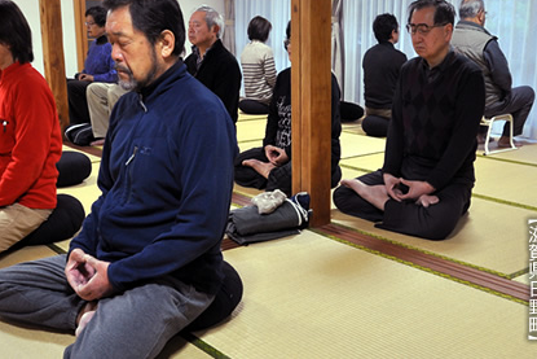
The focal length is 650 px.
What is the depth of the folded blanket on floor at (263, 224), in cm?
298.6
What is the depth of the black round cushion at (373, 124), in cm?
585.5
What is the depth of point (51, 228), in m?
2.861
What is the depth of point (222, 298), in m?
2.047
